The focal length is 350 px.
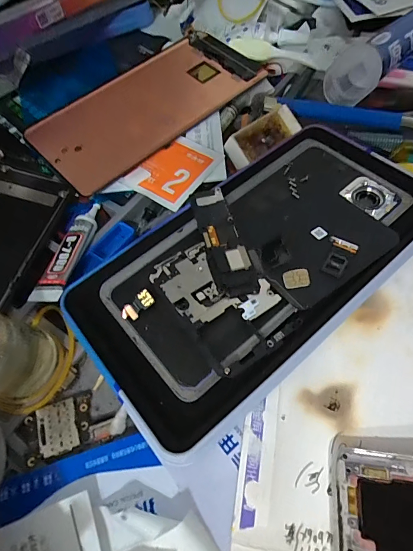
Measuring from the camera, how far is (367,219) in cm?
18.4

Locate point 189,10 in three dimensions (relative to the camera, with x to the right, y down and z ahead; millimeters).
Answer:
(-13, -204, 269)

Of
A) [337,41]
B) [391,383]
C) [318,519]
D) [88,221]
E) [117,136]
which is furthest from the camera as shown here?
[337,41]

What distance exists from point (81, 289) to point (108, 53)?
0.672ft

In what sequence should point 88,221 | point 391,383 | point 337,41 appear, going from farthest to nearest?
1. point 337,41
2. point 88,221
3. point 391,383

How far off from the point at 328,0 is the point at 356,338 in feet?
0.878

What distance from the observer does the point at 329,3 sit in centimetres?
26.9

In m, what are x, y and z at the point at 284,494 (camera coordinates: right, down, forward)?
(0.030, 0.084, 0.134)

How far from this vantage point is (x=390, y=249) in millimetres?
169

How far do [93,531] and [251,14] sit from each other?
1.102ft

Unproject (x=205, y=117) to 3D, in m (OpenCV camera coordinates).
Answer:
(-0.001, -0.103, 0.228)

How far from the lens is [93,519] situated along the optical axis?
131mm

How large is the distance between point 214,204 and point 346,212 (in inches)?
2.83

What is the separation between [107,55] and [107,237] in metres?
0.165

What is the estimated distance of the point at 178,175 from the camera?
0.204 meters

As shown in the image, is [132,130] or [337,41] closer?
[132,130]

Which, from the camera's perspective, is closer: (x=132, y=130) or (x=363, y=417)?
(x=363, y=417)

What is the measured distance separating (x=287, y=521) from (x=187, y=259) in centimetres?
11.7

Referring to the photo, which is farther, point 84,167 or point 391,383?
point 84,167

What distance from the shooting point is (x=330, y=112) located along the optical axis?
0.762ft

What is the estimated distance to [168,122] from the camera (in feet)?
0.738

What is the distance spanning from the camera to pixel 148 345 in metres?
0.158

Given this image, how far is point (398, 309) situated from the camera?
16.8 cm
